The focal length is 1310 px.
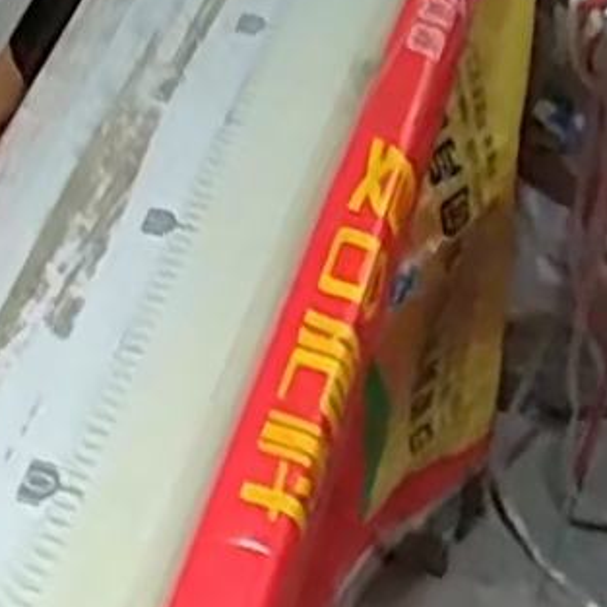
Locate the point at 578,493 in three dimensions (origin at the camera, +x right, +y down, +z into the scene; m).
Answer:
(0.244, 0.167, 1.200)

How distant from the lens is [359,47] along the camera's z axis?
0.482 meters

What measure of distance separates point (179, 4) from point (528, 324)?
63.9 cm

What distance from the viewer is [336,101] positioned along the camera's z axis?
465 millimetres

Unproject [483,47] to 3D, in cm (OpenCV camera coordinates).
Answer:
(9.5, -13.5, 69.0)

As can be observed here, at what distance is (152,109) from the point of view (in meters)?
0.471

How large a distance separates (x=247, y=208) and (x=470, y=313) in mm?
414

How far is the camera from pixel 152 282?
0.424 meters

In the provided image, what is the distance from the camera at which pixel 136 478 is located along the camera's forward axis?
380mm

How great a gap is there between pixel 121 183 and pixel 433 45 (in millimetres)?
127

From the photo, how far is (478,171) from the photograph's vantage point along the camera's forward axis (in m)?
0.727

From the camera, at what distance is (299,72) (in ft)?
1.557

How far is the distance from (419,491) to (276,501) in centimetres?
59.1

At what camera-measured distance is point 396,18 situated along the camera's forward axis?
0.495 meters

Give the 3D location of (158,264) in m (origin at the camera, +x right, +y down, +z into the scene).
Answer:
(-0.048, -0.013, 0.429)

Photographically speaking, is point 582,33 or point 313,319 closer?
point 313,319

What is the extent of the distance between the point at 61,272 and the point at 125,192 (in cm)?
3.9

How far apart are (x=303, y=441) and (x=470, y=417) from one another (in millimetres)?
546

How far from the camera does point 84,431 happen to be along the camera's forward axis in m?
0.392
